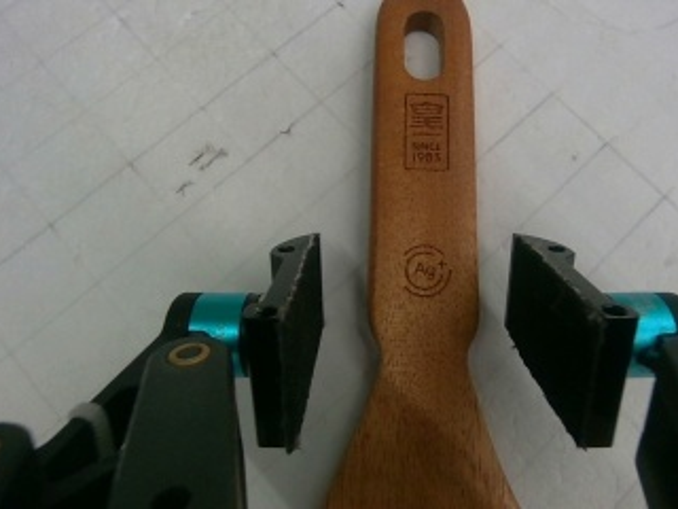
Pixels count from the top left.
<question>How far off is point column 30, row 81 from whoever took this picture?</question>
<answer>About 5.0 in.</answer>
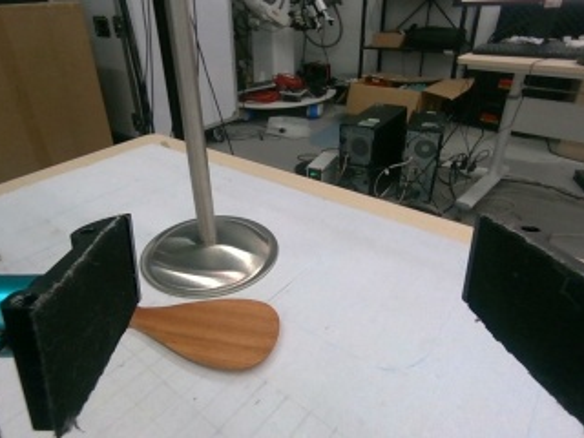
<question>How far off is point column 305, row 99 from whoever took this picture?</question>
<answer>About 117.9 in.</answer>
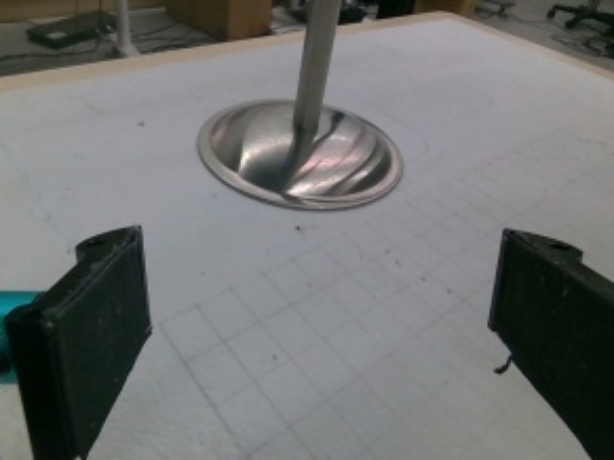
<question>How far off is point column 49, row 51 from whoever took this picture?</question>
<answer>About 71.2 in.</answer>
